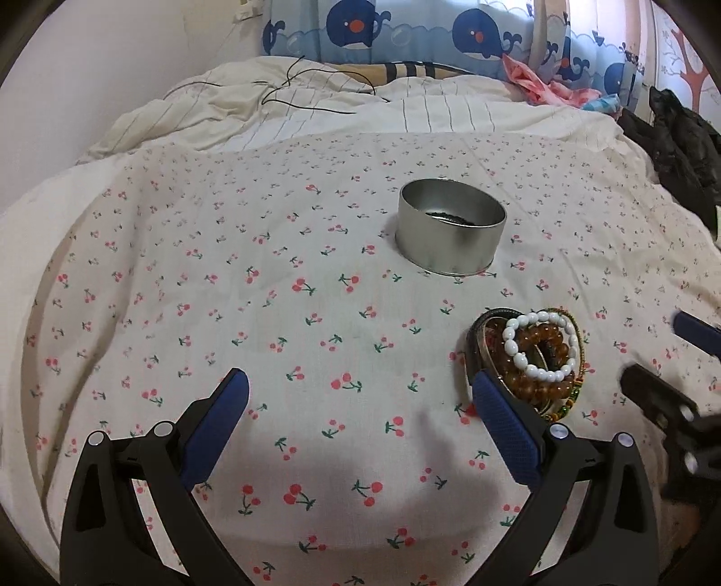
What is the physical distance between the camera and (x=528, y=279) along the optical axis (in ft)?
0.703

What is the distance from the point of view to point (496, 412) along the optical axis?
8.6 centimetres

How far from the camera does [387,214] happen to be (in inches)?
11.37

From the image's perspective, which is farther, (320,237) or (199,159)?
(199,159)

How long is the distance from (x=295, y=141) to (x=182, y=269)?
0.354m

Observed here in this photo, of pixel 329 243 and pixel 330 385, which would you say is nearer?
pixel 330 385

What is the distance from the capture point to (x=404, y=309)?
20.1cm

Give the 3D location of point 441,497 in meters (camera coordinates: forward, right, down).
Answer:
(0.107, 0.042, 0.102)

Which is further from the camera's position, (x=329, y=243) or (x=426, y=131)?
(x=426, y=131)

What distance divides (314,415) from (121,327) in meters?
0.227

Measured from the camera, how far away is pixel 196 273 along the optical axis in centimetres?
24.1

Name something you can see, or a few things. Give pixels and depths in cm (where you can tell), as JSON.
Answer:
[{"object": "rumpled striped quilt", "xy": [315, 104], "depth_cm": 62.1}, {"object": "white bead bracelet", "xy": [540, 348]}, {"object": "whale-print curtain", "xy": [405, 30]}, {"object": "cherry-print sheet", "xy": [269, 279], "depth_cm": 23.0}, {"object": "round silver tin", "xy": [451, 233], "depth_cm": 20.1}]

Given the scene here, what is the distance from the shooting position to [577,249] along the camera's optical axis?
230 millimetres

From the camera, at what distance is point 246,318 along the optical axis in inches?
8.14

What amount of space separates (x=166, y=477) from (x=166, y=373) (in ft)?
0.545

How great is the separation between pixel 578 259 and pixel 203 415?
32.1cm

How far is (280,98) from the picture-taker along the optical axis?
2.019ft

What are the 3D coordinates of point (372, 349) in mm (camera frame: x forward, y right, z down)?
(182, 9, 37)
